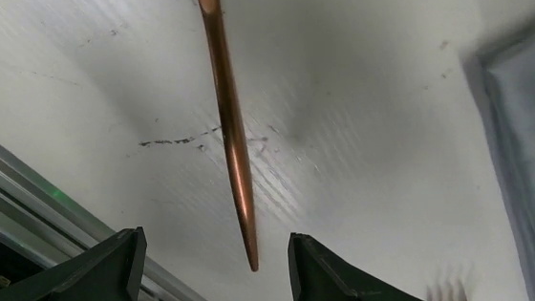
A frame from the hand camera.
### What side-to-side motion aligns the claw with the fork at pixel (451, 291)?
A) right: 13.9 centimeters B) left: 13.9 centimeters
A)

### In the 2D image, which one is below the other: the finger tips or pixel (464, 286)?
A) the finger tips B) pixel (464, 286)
B)

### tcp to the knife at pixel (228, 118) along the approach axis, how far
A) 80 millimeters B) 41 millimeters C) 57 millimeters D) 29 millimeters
B)

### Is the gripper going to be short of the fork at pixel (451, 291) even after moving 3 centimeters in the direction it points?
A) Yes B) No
B)

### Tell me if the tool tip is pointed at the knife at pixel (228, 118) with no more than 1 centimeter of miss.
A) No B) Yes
A)

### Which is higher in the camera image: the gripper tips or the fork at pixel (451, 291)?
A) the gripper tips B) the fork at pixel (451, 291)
A)

